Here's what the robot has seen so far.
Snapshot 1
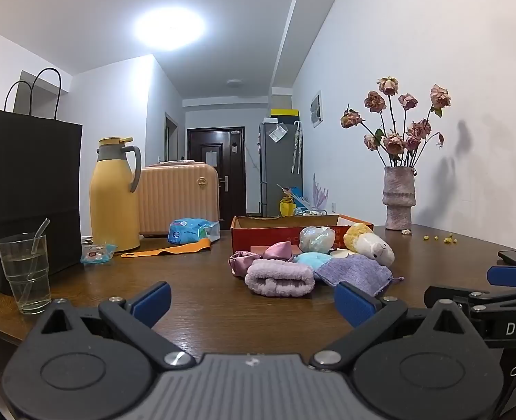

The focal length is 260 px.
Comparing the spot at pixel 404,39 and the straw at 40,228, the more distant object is the spot at pixel 404,39.
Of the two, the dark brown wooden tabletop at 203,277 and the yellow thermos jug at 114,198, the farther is the yellow thermos jug.
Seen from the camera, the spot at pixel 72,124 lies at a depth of 45.0 centimeters.
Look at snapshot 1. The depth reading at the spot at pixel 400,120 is 113.0 centimeters.
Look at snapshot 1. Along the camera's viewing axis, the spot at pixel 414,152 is 83.0 centimeters out.
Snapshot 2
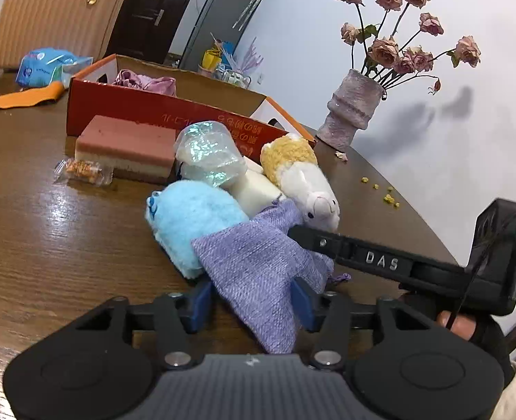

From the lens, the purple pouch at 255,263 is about 16.2 centimeters away.
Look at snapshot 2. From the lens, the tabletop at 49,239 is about 14.0 centimeters away.
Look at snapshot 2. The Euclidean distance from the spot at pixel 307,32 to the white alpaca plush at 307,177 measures 161.1 centimeters.
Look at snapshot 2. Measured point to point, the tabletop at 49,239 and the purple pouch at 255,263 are 15.2 centimeters apart.
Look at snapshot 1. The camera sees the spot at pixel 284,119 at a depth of 347.6 centimeters.
